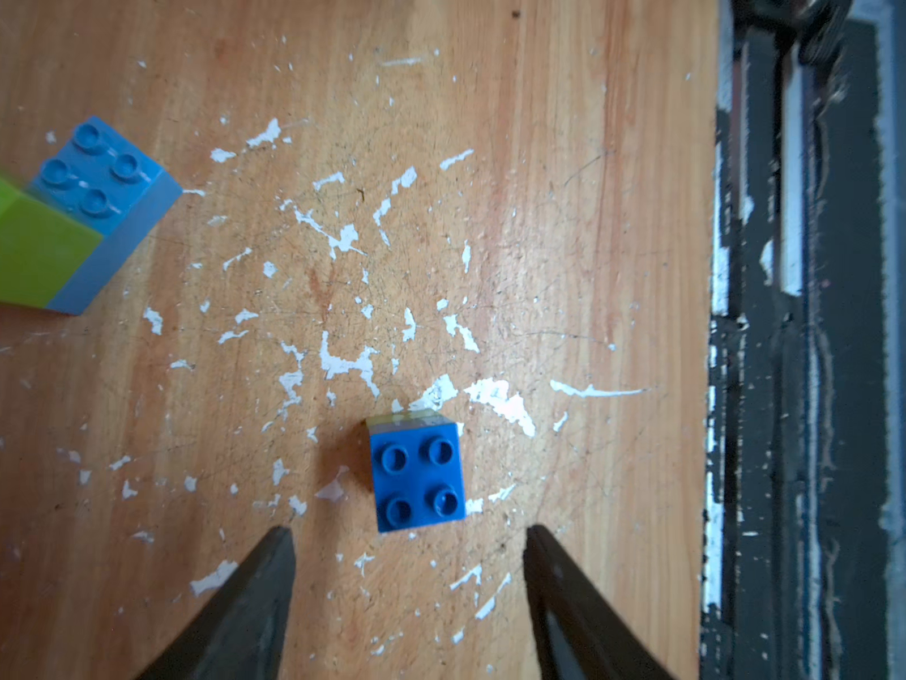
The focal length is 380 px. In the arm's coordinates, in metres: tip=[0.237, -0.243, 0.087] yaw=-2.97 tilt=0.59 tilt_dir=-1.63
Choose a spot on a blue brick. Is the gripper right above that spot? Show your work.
Blue brick: at (415, 474)
Spot straight below the gripper: (392, 500)
Gap right in the image: about 0.008 m
Gap up in the image: about 0.007 m
Image right, in the arm's axes = (cos(yaw), sin(yaw)) = (cos(-2.97), sin(-2.97)) = (-0.985, -0.171)
Image up, in the arm's axes = (-sin(yaw), cos(yaw)) = (0.171, -0.985)
Move = gap right * image right + gap up * image up = 0.008 * (-0.985, -0.171) + 0.007 * (0.171, -0.985) = (-0.007, -0.008) m
Goal = tip + move = (0.237, -0.243) + (-0.007, -0.008) = (0.230, -0.251) m
Length of the move = sqrt((-0.007)^2 + (-0.008)^2) = 0.011 m
Lined up (within 0.02 m)? 0.011 < 0.02, so yes
